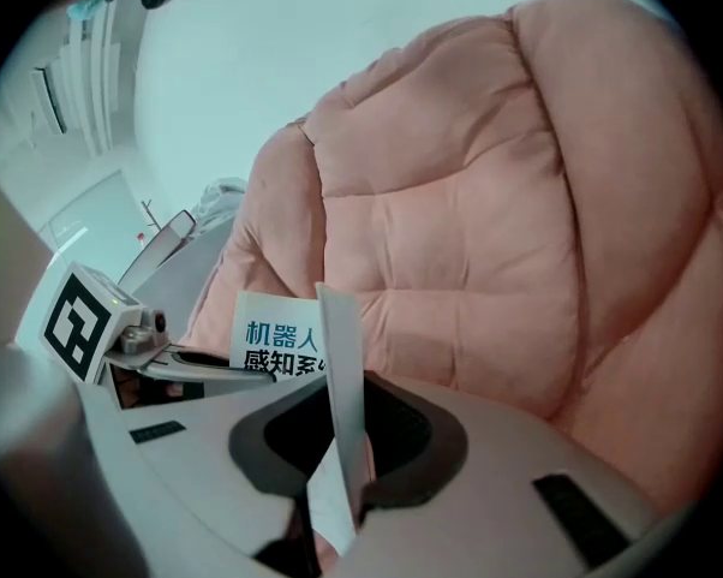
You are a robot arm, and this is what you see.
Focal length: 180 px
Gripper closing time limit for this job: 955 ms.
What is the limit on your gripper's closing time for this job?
955 ms
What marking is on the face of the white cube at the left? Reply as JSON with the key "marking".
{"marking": "black-and-white square fiducial marker"}
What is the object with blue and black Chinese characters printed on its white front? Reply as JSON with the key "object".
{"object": "book"}
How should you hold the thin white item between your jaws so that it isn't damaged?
Gently, without bending or creasing it
Where along the depth axis is the book at 344,377, counting from the camera?
8.9cm
